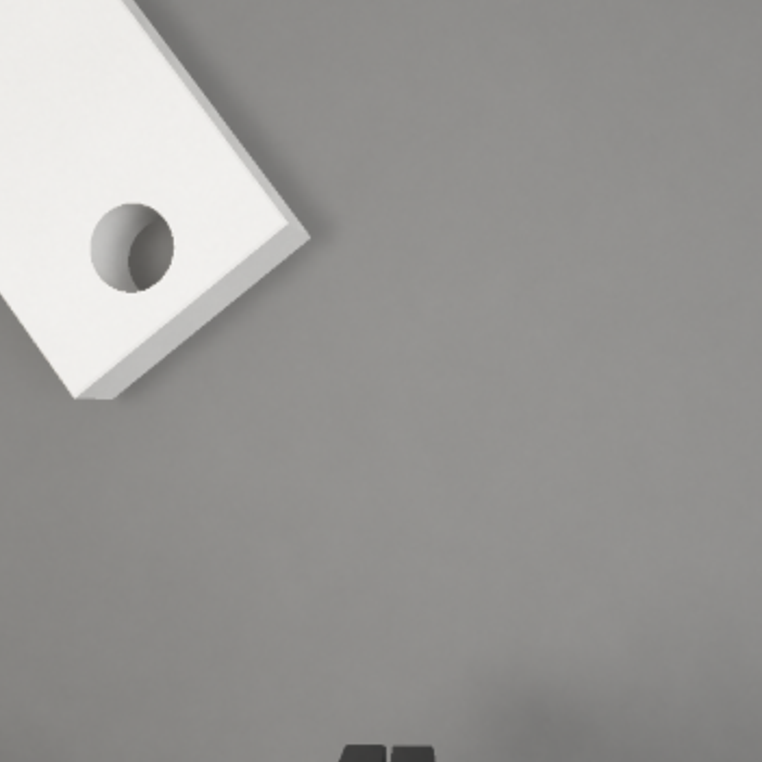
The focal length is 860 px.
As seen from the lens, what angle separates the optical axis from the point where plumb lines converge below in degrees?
14
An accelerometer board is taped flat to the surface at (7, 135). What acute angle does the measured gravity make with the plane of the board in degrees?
90
